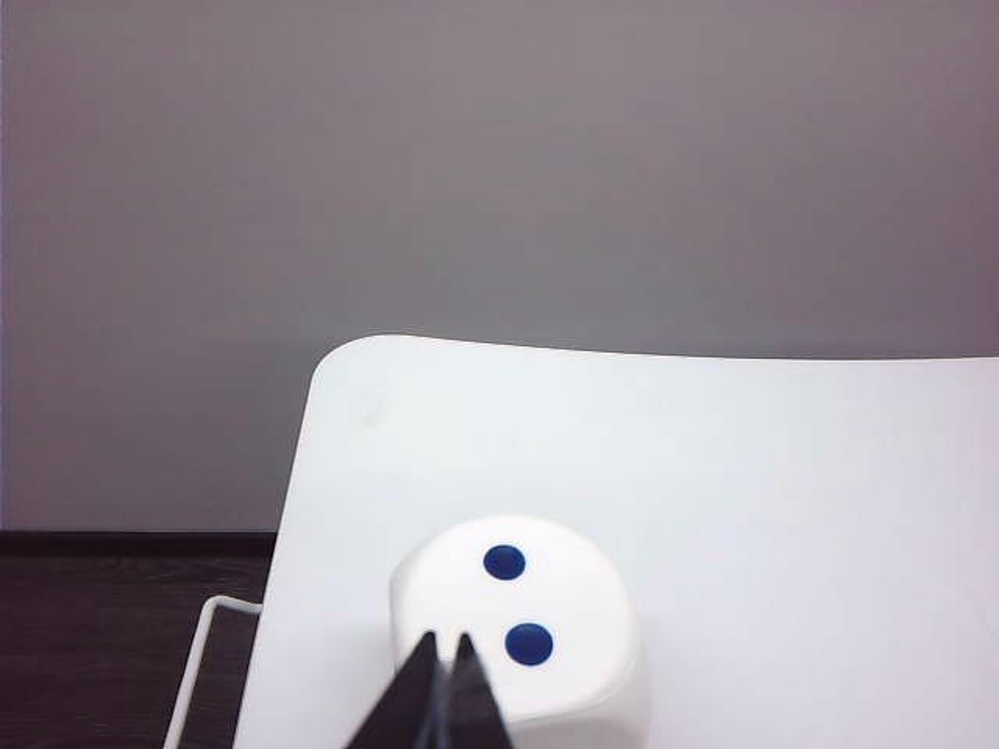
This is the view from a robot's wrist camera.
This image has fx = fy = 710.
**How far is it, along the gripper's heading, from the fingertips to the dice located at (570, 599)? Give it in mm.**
~104 millimetres.

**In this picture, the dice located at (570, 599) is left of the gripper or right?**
Right.

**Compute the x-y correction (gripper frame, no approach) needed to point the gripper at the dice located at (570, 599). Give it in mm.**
Right by 27 millimetres / down by 98 millimetres.

